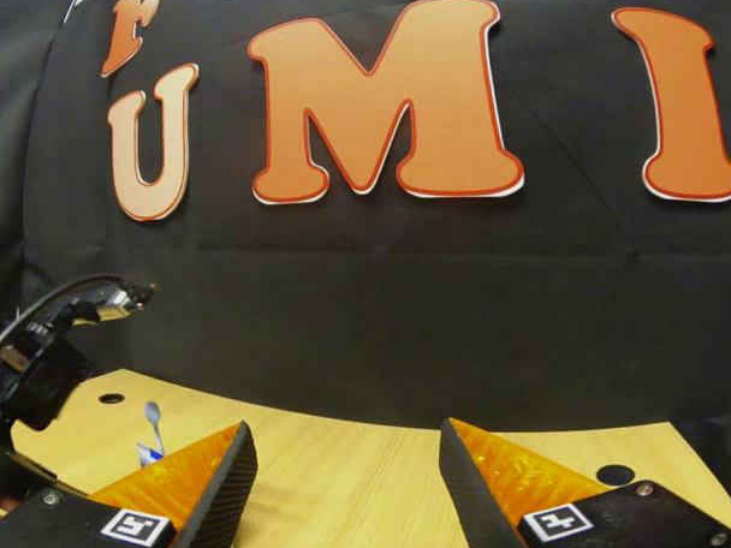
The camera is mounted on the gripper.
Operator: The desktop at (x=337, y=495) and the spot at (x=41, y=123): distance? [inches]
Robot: around 44.7 in
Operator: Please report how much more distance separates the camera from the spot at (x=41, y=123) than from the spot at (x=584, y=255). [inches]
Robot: around 9.6 in
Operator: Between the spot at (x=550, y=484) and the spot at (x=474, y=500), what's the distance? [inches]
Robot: around 1.0 in
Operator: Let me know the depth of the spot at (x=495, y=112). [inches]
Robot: around 15.5 in
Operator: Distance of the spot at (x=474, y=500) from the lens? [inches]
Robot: around 3.8 in
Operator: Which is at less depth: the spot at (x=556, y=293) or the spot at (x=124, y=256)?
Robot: the spot at (x=556, y=293)
